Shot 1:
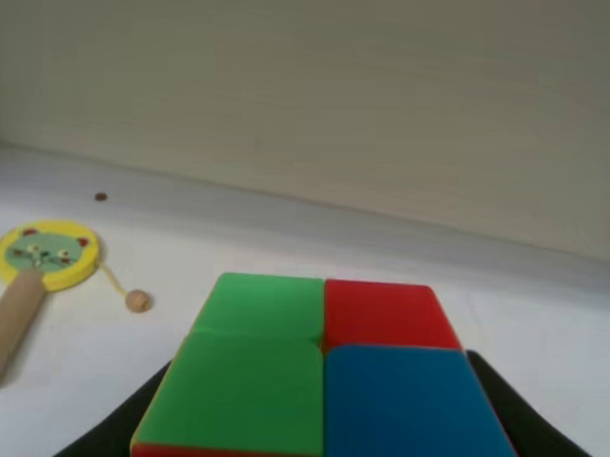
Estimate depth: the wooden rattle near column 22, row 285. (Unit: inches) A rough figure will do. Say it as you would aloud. Eight inches
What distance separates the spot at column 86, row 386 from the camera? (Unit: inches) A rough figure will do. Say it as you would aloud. Seven inches
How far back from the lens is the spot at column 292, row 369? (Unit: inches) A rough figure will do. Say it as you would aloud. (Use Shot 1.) Three inches
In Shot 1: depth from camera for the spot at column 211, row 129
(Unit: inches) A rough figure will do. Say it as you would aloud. Twelve inches
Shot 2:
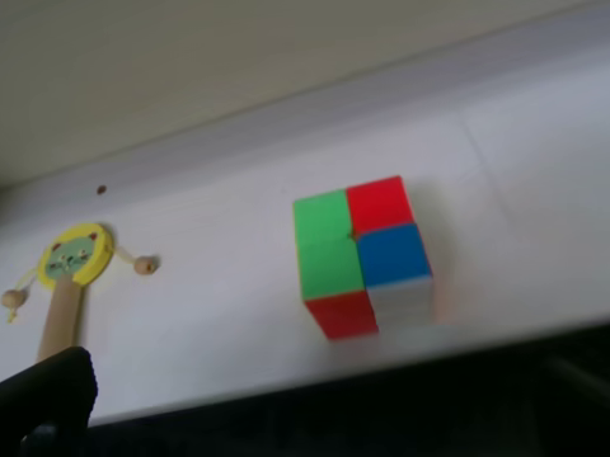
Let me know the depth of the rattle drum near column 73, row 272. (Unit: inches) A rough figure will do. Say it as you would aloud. Ten inches
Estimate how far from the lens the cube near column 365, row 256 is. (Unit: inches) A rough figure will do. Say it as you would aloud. Seven inches
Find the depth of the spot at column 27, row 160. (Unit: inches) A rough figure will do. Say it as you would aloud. Thirteen inches
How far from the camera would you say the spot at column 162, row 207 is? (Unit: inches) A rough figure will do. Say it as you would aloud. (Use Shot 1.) Twelve inches
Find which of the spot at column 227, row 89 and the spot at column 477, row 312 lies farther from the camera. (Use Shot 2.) The spot at column 227, row 89
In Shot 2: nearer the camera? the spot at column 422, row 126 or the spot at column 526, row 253 The spot at column 526, row 253
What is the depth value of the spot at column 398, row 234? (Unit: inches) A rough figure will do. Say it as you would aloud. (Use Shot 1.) Thirteen inches
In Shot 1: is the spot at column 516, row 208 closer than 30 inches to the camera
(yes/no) Yes
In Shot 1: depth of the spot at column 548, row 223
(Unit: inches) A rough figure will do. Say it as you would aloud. Fourteen inches
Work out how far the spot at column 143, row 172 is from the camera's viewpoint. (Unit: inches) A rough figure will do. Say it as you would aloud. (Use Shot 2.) Twelve inches
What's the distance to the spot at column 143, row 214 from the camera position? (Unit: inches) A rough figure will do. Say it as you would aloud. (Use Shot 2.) Eleven inches
